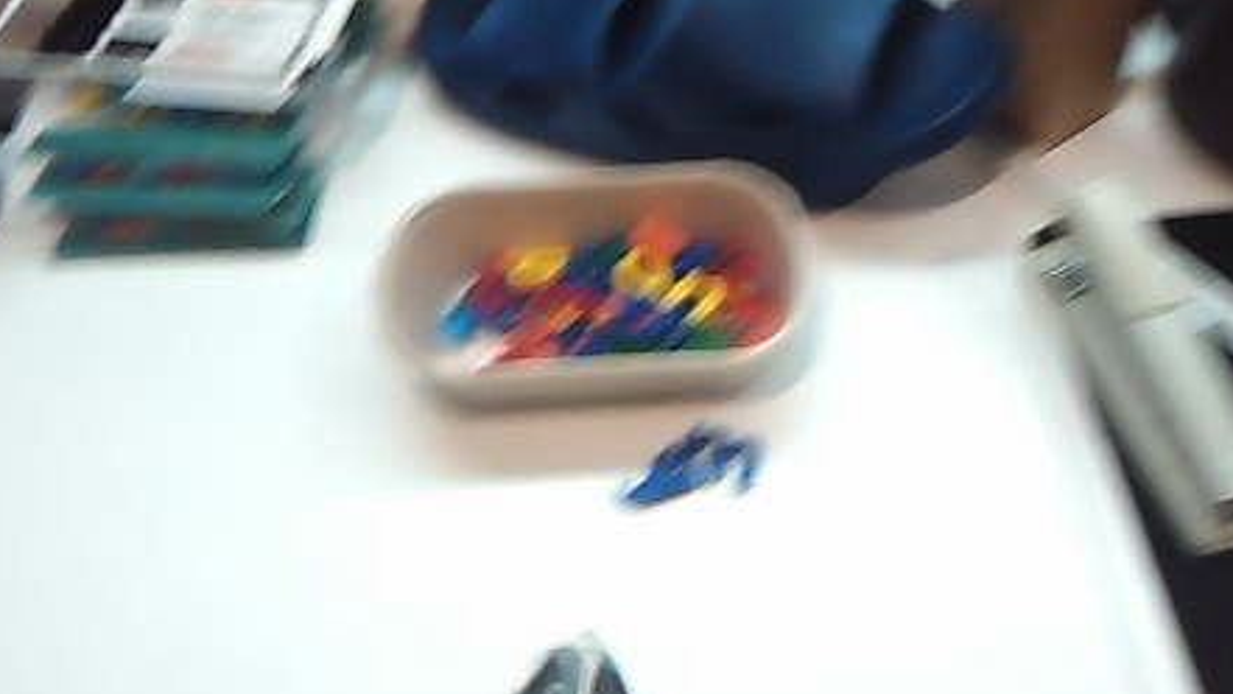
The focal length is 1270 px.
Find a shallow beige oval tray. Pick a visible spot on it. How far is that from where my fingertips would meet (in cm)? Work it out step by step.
Where the fingertips would meet: at (579, 690), depth ≈ 9.6 cm
Shallow beige oval tray: at (443, 242), depth ≈ 60.4 cm
Ahead = object depth − fingertip depth = 60.4 − 9.6 = 50.8 cm
Right of the fingertips ≈ -11.2 cm
Down from the fingertips ≈ -1.5 cm
Straight-line distance = √(ahead² + right² + down²) = √(50.8² + (-11.2)² + (-1.5)²) = 52.0 cm
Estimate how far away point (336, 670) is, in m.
0.490
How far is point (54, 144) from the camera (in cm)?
64.1
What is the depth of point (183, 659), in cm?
49.6
